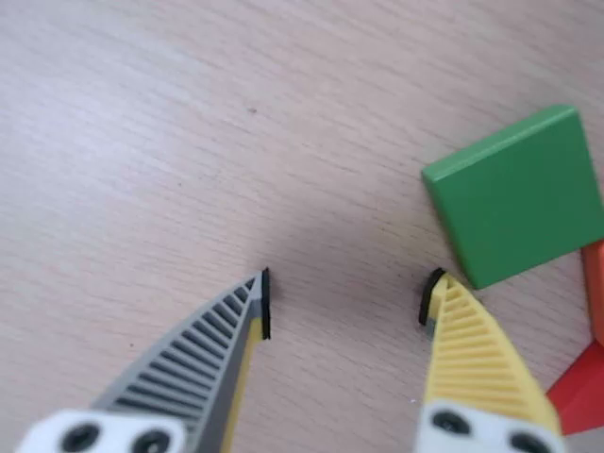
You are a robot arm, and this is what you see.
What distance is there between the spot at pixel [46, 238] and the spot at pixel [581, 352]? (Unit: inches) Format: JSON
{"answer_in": 6.3}
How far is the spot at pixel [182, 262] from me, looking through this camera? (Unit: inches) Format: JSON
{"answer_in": 4.7}
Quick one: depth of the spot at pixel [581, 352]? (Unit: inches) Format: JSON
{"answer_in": 5.2}
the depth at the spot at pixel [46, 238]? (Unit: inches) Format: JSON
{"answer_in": 4.6}
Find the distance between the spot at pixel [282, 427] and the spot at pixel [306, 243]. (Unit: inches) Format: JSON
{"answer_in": 2.7}
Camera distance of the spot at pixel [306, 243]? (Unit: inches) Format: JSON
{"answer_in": 4.6}
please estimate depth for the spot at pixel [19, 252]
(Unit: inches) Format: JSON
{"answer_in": 4.6}
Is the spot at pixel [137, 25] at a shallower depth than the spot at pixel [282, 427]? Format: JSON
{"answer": true}
